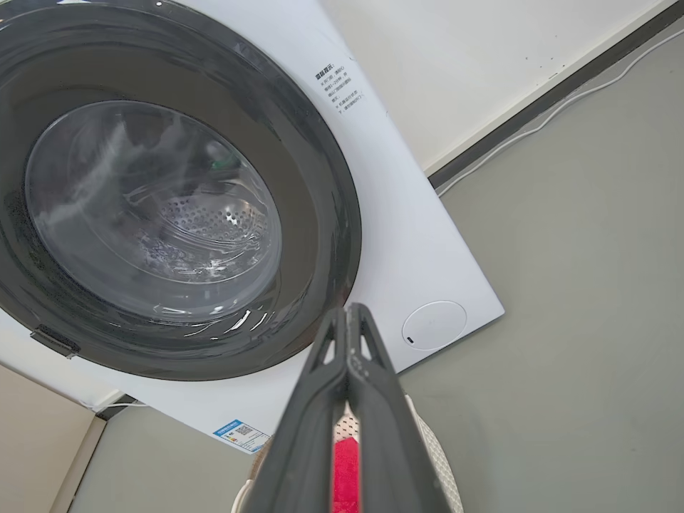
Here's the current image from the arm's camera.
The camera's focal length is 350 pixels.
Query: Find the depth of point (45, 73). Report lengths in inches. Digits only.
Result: 13.0
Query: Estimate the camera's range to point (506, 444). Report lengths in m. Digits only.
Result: 0.468
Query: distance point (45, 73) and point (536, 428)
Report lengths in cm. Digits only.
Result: 70.0
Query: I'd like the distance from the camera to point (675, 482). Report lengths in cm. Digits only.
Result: 33.6
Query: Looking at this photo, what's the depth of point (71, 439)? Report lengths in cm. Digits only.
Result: 135.0
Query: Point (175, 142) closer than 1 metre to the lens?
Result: yep
